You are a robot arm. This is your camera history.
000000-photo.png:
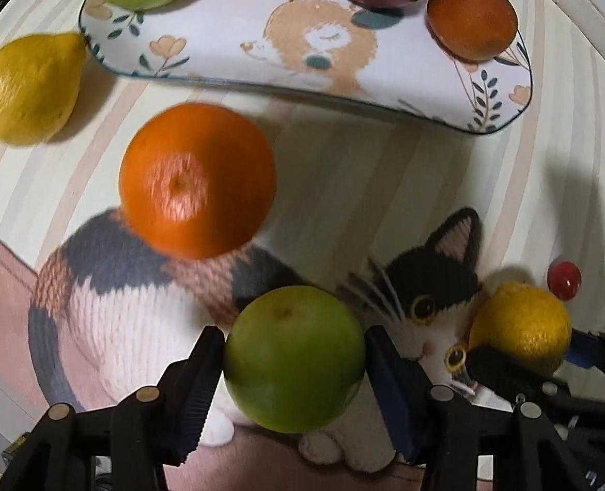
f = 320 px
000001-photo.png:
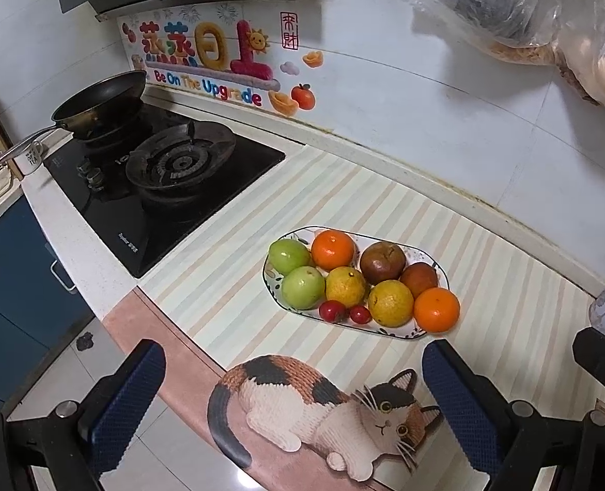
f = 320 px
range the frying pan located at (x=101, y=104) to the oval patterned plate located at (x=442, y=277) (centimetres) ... 83
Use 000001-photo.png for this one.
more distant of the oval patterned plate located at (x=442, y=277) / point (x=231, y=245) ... point (x=231, y=245)
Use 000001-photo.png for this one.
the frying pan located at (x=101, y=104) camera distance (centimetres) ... 61
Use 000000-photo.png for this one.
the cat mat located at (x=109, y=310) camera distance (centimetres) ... 14
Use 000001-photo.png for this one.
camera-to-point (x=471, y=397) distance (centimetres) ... 8
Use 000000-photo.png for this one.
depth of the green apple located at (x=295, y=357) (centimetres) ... 9
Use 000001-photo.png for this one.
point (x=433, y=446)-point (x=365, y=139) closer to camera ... point (x=433, y=446)
